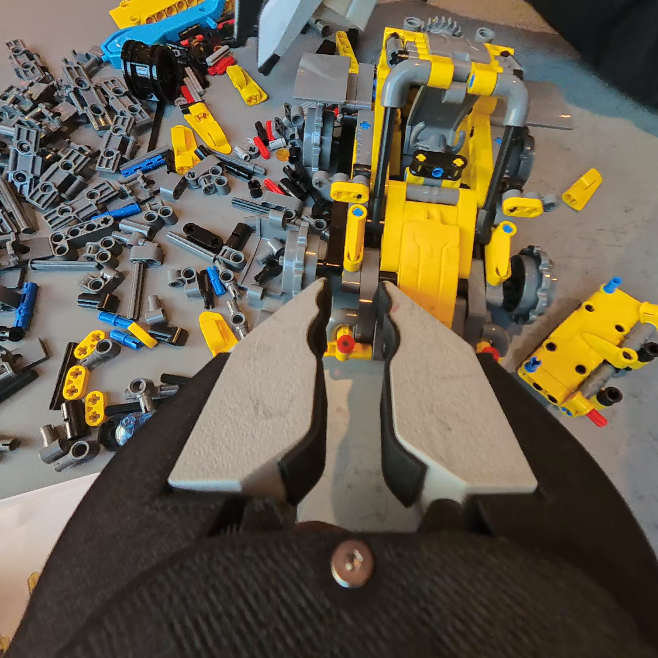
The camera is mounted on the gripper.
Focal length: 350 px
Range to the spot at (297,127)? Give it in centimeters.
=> 20.8
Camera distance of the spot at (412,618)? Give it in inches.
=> 1.8
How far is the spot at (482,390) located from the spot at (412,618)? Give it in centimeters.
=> 5.0
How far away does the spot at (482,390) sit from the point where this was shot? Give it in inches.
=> 3.2
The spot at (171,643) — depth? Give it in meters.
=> 0.046
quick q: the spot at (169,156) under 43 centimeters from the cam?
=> Yes
